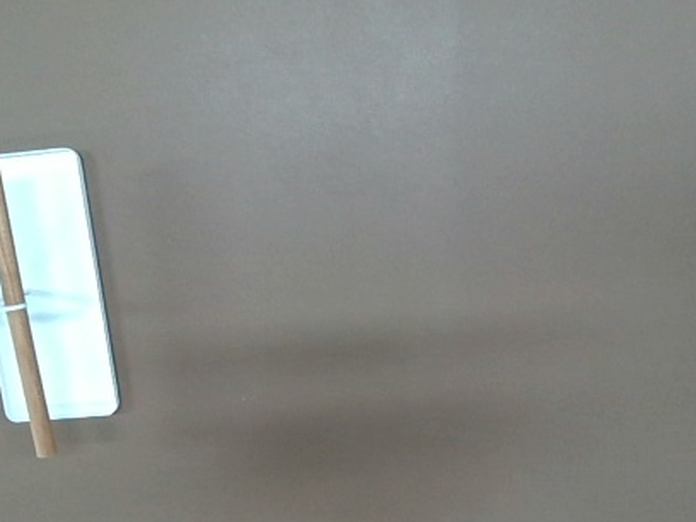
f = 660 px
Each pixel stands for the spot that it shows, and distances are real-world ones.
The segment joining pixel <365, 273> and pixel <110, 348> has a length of 24.0 cm.
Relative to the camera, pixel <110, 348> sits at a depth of 58.9 cm.
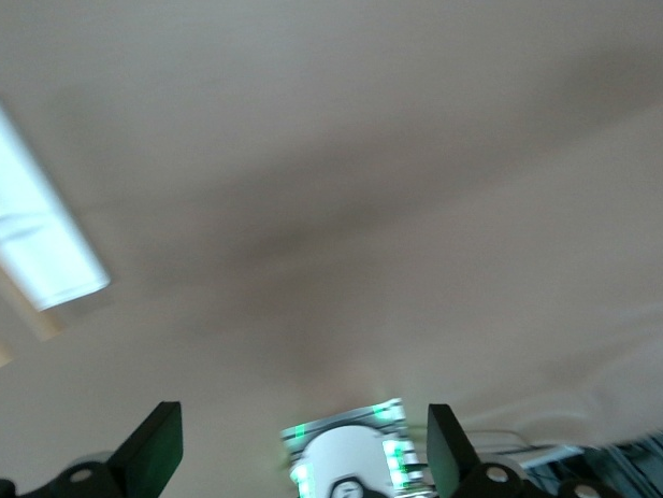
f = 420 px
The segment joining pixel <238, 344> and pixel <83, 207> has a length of 26.4 cm.
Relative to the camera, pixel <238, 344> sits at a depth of 58.9 cm.
